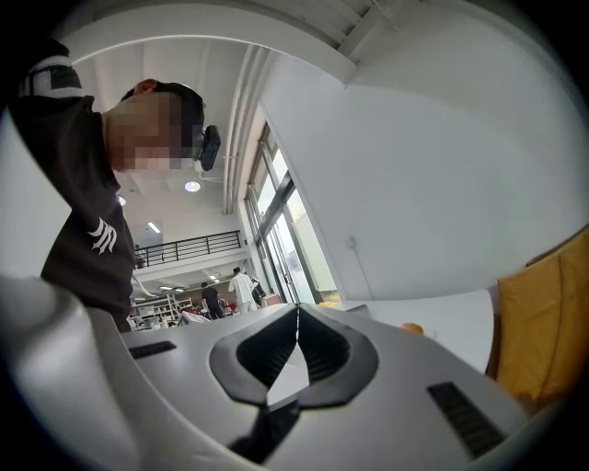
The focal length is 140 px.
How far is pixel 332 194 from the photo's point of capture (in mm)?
1237

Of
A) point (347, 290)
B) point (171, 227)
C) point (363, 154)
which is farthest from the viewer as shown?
point (171, 227)

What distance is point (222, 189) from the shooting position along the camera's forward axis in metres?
5.639

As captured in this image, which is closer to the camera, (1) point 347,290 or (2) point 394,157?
(2) point 394,157

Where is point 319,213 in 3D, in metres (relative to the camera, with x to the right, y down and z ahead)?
(0.233, -0.213, 1.436)

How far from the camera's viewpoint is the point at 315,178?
4.552ft

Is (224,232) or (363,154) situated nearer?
(363,154)

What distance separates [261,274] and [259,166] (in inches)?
139.73

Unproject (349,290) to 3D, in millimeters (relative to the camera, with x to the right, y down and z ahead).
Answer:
(505, 551, 1255)

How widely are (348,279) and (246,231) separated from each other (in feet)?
14.557

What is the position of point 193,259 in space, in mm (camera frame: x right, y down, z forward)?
(-4035, 1005, 4594)

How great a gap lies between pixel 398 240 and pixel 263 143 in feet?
12.069

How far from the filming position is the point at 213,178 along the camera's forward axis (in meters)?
4.423

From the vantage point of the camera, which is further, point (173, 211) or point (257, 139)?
point (173, 211)

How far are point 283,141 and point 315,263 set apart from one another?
6.437 ft

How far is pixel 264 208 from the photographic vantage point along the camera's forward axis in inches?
157.77

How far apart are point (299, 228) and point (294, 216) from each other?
0.247m

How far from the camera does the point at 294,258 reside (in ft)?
8.921

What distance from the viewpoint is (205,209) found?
5.441 m

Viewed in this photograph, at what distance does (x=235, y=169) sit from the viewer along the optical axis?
13.415 ft

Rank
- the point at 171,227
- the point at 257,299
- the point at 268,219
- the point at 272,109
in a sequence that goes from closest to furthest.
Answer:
the point at 272,109, the point at 268,219, the point at 257,299, the point at 171,227

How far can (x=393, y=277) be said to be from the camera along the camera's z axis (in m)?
0.861

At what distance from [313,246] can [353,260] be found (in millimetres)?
1109
